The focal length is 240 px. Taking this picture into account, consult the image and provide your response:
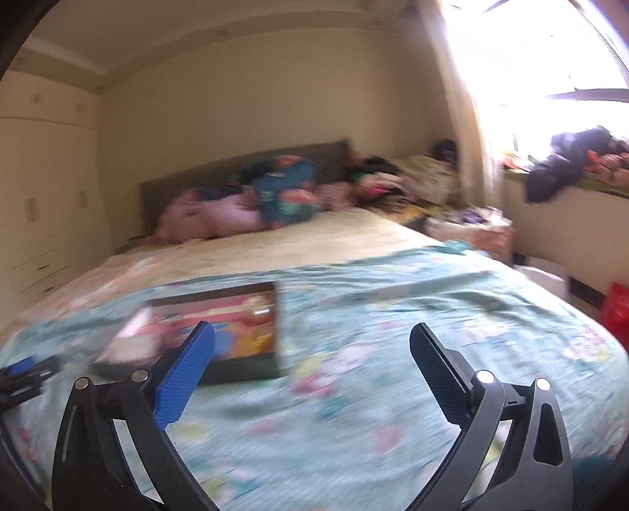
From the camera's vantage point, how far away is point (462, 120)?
137.1 centimetres

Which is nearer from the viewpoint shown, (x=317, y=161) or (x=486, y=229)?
(x=486, y=229)

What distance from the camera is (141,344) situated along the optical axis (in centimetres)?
27.2

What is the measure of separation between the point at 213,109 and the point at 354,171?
1.63m

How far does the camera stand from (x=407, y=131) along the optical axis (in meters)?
2.23

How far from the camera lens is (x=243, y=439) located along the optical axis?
0.561 ft

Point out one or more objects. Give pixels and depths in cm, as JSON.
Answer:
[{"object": "pale green cartoon-print cover", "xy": [393, 353], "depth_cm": 25.1}, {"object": "tray", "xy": [244, 369], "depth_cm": 24.2}]

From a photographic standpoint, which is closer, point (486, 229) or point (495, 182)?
point (486, 229)

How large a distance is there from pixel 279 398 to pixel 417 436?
141mm

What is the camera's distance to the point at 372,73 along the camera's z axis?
6.678ft

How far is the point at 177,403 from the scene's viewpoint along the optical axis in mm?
66

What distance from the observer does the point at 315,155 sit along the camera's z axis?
6.850 ft

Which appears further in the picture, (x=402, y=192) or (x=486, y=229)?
(x=402, y=192)

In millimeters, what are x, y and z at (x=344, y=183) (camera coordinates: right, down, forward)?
(260, -606, 1893)

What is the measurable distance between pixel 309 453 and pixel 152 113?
312.5cm

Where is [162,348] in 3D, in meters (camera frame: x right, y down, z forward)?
(-0.219, 0.132, 0.285)

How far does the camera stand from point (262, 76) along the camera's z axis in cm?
198.2

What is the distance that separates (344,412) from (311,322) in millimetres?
180
